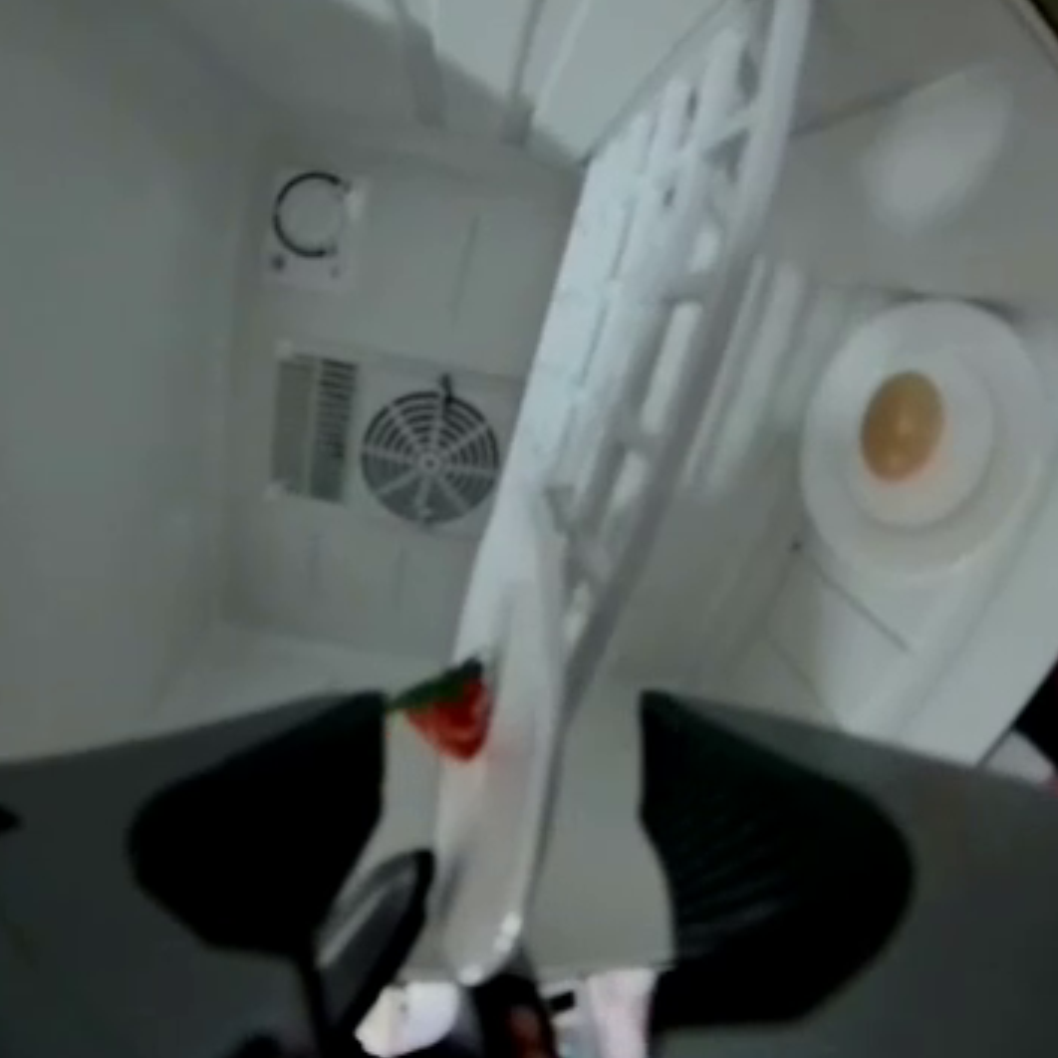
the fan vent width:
79 millimetres
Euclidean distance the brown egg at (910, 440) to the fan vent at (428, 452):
256 millimetres
